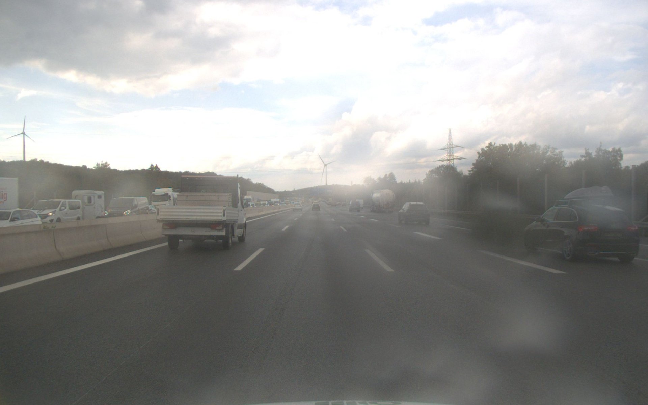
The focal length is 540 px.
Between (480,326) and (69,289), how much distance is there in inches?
271

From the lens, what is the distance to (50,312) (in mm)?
7324

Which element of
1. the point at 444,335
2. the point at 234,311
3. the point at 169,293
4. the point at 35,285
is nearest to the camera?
the point at 444,335

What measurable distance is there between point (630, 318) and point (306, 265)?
734 centimetres

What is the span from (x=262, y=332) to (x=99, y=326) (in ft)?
6.61

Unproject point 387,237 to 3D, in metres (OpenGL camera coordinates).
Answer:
(2.57, -1.62, -24.25)

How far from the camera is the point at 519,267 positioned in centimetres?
1293

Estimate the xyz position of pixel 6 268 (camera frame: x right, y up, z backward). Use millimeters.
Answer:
(-6810, -1398, -11509)

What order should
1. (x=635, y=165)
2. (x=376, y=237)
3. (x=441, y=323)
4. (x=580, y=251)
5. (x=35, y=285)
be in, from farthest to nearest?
1. (x=635, y=165)
2. (x=376, y=237)
3. (x=580, y=251)
4. (x=35, y=285)
5. (x=441, y=323)

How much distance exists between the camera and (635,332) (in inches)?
252

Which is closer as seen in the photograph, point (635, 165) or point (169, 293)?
point (169, 293)

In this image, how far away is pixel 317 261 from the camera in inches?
552

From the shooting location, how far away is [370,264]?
44.4 feet

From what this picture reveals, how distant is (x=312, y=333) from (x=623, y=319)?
404 centimetres

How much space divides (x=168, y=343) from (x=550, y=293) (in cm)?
639

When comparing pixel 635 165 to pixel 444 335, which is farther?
pixel 635 165

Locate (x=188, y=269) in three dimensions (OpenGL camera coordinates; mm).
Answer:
(-3105, -1490, -12045)

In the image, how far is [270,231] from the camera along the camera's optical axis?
2797 centimetres

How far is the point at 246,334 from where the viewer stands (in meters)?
6.18

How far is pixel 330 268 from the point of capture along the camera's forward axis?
12.8 m

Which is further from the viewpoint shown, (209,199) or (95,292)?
(209,199)

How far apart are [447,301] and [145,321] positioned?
4.34 meters

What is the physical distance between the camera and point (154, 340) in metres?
5.93
